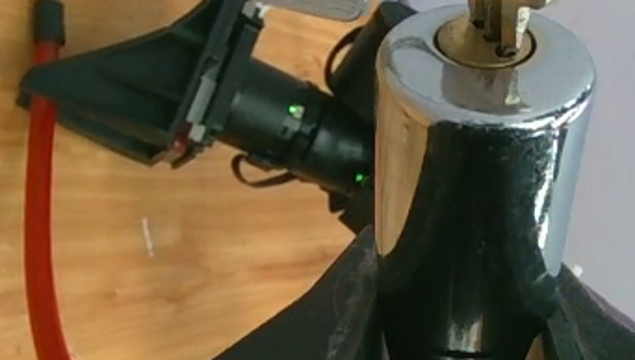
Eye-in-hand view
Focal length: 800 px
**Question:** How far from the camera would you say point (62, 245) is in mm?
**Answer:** 513

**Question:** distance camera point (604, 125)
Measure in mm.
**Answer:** 862

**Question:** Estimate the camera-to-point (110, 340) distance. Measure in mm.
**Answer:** 543

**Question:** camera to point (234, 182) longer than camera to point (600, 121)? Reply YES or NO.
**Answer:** NO

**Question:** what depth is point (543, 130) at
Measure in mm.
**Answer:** 91

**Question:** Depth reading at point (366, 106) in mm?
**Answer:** 488

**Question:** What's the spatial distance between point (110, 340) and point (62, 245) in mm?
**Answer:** 72

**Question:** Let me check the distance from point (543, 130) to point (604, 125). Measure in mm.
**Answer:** 827

